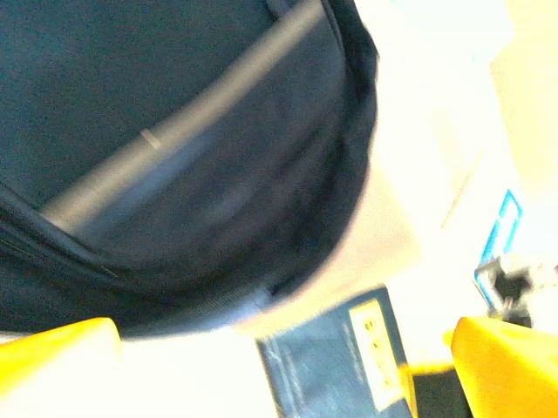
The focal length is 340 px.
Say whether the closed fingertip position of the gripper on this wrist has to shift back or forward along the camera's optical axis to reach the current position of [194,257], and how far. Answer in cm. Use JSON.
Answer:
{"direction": "forward", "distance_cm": 8.7}

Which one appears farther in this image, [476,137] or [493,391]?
[476,137]

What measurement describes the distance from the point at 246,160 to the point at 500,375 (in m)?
0.158

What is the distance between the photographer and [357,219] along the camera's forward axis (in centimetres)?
34.6

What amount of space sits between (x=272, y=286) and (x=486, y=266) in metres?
0.168

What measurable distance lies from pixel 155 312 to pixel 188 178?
0.070 meters

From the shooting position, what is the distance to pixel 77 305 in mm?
153

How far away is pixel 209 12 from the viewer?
20.6cm

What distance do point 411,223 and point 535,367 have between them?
345mm

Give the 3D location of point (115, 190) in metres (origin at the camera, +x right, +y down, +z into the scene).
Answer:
(-0.078, -0.009, 0.163)

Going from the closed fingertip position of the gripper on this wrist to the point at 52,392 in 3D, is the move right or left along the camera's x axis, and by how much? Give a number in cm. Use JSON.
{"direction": "left", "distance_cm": 4.8}

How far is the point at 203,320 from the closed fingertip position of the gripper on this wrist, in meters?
0.093

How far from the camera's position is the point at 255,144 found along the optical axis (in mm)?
206

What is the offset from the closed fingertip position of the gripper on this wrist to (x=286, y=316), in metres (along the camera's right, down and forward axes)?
(0.004, 0.055, 0.190)

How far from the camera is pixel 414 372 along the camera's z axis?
0.848 feet

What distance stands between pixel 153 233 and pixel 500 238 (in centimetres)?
51.8

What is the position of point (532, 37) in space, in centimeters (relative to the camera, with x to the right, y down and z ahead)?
(43.4, -29.5, 58.3)

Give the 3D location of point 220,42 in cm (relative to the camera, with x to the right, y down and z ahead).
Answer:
(-3.6, -10.1, 20.6)

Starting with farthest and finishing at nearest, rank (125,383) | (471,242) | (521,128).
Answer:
(521,128) > (471,242) > (125,383)

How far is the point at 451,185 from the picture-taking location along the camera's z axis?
45.4cm

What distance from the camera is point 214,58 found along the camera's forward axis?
7.96 inches

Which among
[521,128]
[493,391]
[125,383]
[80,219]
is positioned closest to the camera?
[493,391]

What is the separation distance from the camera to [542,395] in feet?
0.207

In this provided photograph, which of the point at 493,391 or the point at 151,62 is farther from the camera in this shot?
the point at 151,62

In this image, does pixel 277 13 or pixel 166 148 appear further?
pixel 277 13

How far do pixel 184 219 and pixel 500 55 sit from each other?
27.50 inches

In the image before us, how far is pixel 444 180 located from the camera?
1.463 ft
